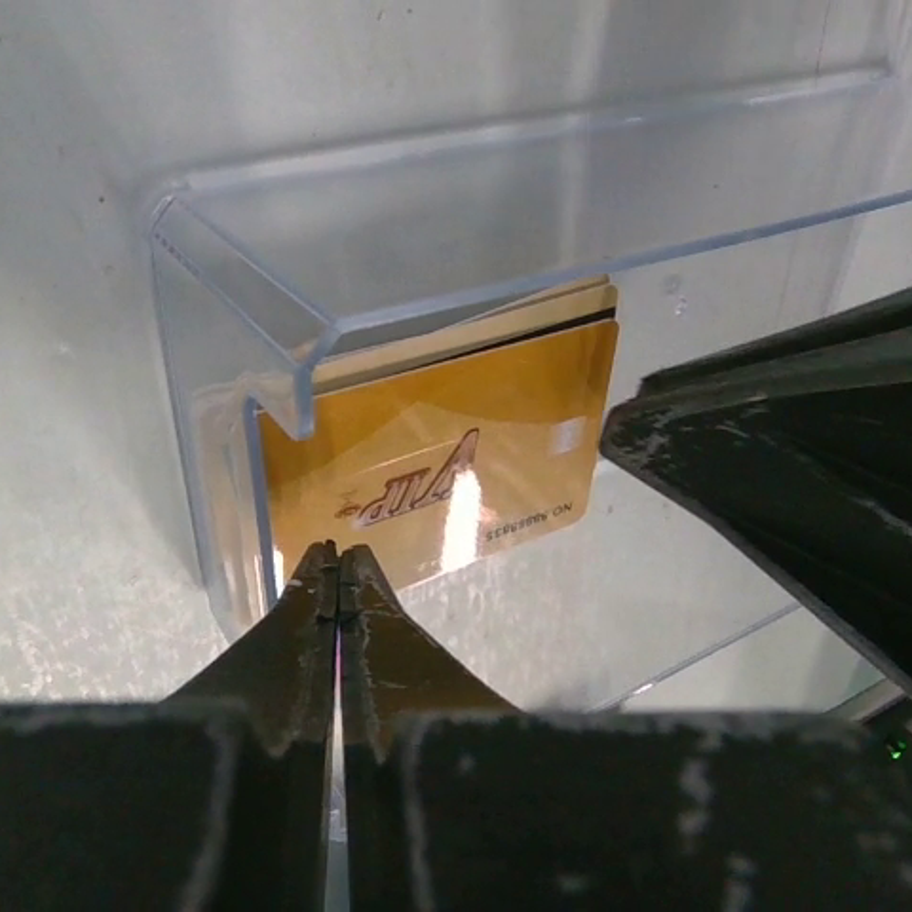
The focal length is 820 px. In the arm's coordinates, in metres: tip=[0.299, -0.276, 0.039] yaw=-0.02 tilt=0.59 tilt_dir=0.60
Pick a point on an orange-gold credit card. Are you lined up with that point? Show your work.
Orange-gold credit card: at (441, 470)
Spot straight below the gripper: (275, 484)
Offset right in the image ~ 0.027 m
Offset up in the image ~ 0.008 m
Image right, in the arm's axes = (cos(yaw), sin(yaw)) = (cos(-0.02), sin(-0.02)) = (1.000, -0.020)
Image up, in the arm's axes = (-sin(yaw), cos(yaw)) = (0.020, 1.000)
Move = offset right * image right + offset up * image up = 0.027 * (1.000, -0.020) + 0.008 * (0.020, 1.000) = (0.027, 0.007) m
New position = tip + move = (0.299, -0.276) + (0.027, 0.007) = (0.326, -0.269) m
Distance to move = sqrt(0.027**2 + 0.007**2) = 0.028 m
Lined up (within 0.02 m)? 0.028 >= 0.02, so no
